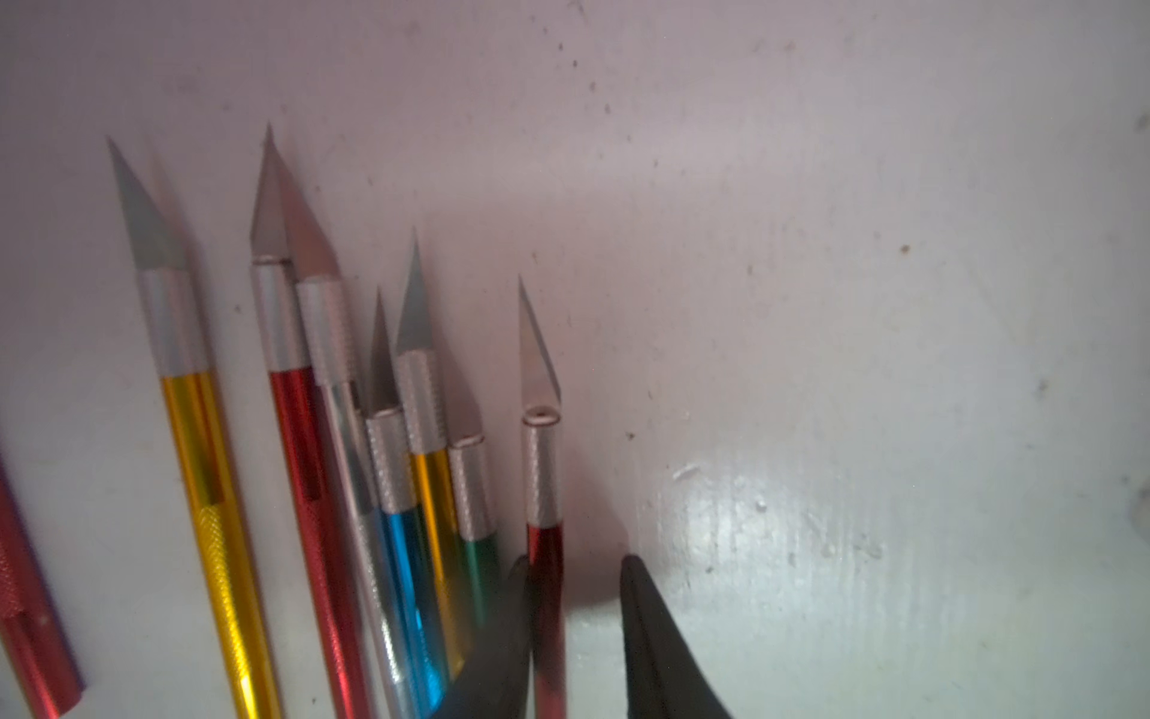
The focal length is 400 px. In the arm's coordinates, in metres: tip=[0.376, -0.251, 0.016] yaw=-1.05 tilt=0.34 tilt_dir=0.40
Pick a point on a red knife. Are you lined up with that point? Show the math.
Red knife: pixel (544, 561)
Going straight down, the gripper lands at: (576, 575)
Gap right in the image ≈ -0.008 m
Gap up in the image ≈ 0.007 m
Image right, in the arm's axes = (cos(yaw), sin(yaw)) = (cos(-1.05), sin(-1.05)) = (0.498, -0.867)
Image up, in the arm's axes = (-sin(yaw), cos(yaw)) = (0.867, 0.498)
Move = gap right · image right + gap up · image up = -0.008 · (0.498, -0.867) + 0.007 · (0.867, 0.498) = (0.002, 0.010) m
New position = tip + move = (0.376, -0.251) + (0.002, 0.010) = (0.378, -0.241) m
Length of the move = √(0.002² + 0.010²) = 0.010 m
Lined up (within 0.02 m)? 0.010 < 0.02, so yes
